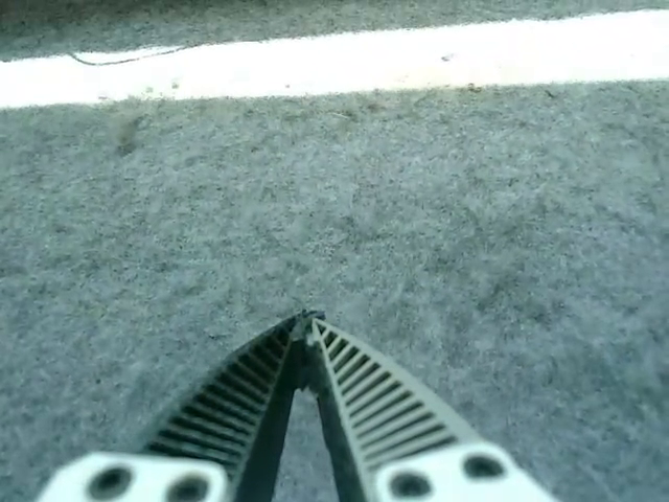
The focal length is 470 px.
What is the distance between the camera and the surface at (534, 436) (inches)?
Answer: Somewhere near 6.6 in.
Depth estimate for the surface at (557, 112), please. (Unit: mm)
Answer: Close to 255 mm.
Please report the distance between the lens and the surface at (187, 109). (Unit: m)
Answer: The depth is 0.259 m.
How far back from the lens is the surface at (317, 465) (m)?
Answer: It's 0.164 m away.
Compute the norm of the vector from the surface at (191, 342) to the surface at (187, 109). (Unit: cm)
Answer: That's roughly 13.7 cm.
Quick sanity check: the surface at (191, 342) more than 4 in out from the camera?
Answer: Yes
